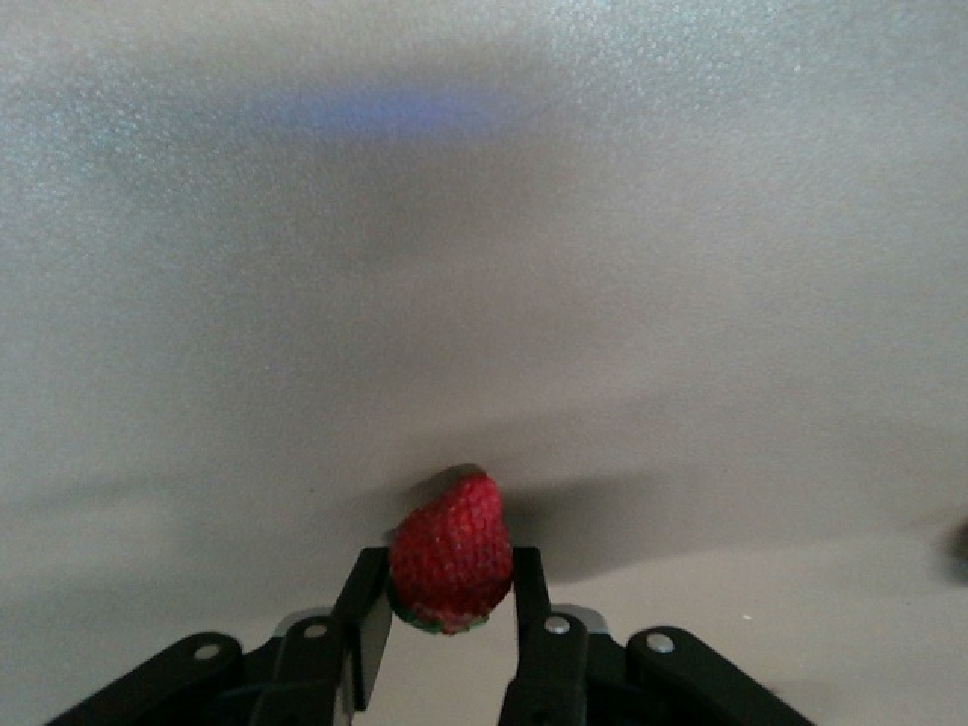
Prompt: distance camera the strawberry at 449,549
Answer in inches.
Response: Approximately 5.4 in.

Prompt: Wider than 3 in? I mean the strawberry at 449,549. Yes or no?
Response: No.

